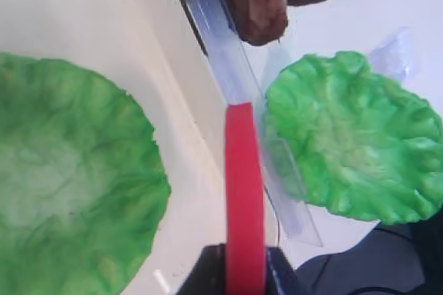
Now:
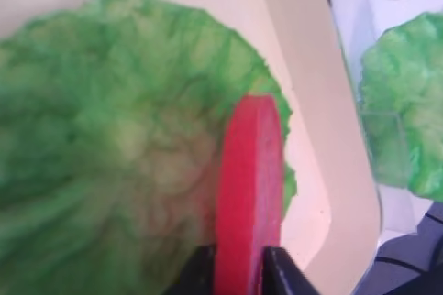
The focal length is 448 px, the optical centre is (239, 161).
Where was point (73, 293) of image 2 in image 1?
out of view
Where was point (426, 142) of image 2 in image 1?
[329, 164]
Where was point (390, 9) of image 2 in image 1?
[303, 50]
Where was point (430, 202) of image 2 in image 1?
[372, 222]
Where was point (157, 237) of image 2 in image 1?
[27, 229]
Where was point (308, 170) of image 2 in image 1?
[213, 187]
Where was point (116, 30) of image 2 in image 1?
out of view
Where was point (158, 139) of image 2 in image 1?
[25, 156]
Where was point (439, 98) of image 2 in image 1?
[328, 126]
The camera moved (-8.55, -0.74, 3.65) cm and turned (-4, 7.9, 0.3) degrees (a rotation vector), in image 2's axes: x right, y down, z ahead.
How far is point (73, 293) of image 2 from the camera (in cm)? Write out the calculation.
Match in image 1: out of view, so can't triangulate
Estimated depth ≈ 11.9 cm
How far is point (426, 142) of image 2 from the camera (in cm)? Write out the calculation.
Match in image 1: (329, 164)
Lens distortion: small
With the camera's turn undone = (329, 164) rotated by (4, -7.9, -0.3) degrees = (266, 133)
Shift in x = 266 - 426 = -160 px
Pixels from centre = 266 - 239 = 27 px
Depth = (focal length × move right - pixels from centre × move ahead) / shift = (448 × (-8.55) - 27 × 3.65) / (-160) = (-3830.4 - 98.55) / (-160) = -3928.95 / (-160) = 24.6 cm
